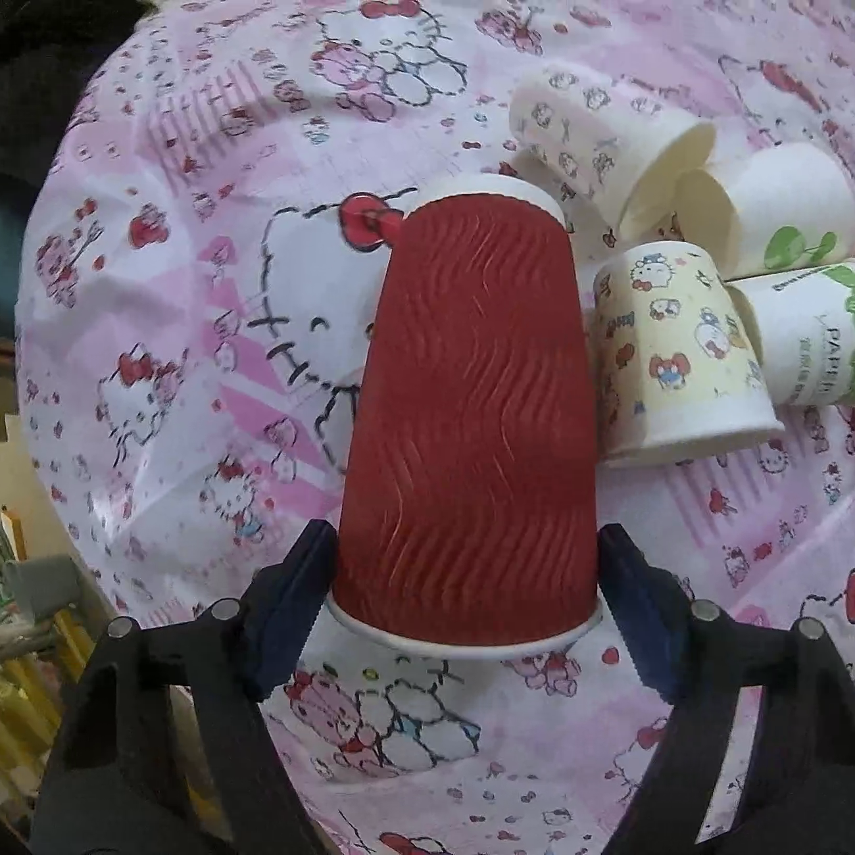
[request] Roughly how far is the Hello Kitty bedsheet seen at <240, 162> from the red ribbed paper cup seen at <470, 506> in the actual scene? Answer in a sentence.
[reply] The distance separating the Hello Kitty bedsheet seen at <240, 162> and the red ribbed paper cup seen at <470, 506> is roughly 0.228 meters.
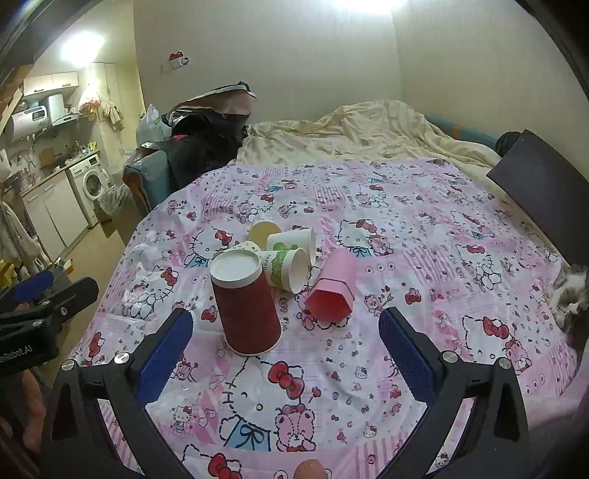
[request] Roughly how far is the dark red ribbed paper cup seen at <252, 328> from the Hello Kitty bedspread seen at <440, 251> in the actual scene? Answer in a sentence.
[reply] The distance separating the dark red ribbed paper cup seen at <252, 328> and the Hello Kitty bedspread seen at <440, 251> is roughly 0.379 meters.
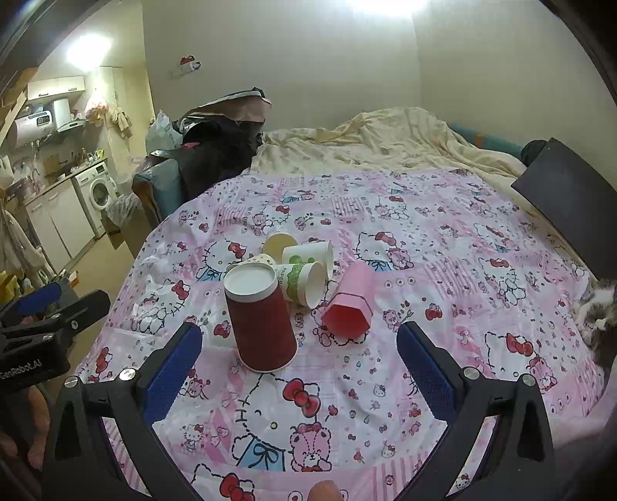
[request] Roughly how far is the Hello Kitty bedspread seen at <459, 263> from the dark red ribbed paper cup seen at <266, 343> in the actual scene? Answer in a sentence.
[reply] The distance separating the Hello Kitty bedspread seen at <459, 263> and the dark red ribbed paper cup seen at <266, 343> is roughly 0.378 meters.
